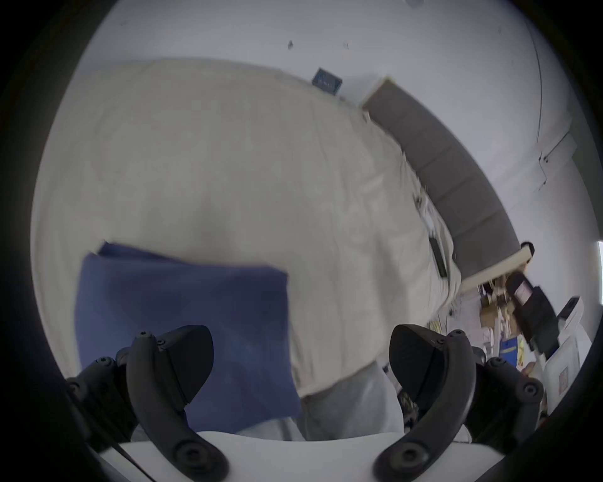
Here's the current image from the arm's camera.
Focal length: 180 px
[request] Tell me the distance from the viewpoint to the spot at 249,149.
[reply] 26.0cm
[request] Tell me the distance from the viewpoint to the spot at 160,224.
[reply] 15.4cm
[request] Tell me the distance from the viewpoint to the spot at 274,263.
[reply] 21.2cm
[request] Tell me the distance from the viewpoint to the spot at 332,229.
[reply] 28.6cm
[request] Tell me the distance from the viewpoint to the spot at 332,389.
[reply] 20.7cm
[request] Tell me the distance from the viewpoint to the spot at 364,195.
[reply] 38.6cm
